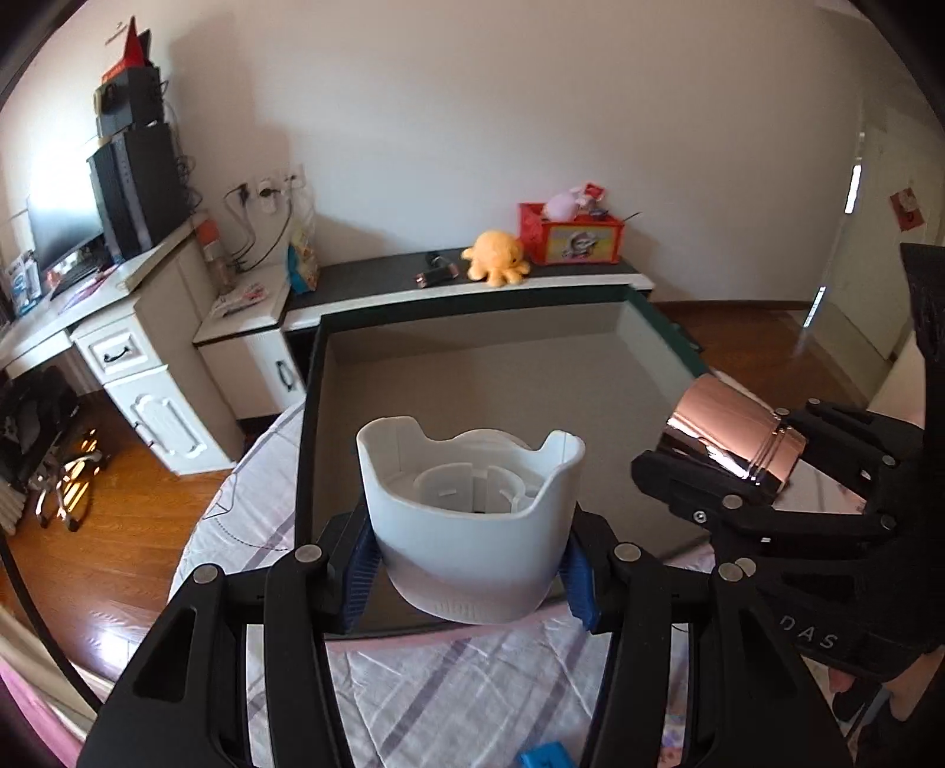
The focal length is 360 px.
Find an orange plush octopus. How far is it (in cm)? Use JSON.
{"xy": [496, 258], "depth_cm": 102.1}
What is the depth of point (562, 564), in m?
0.09
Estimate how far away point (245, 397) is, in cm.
105.0
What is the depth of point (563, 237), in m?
1.10
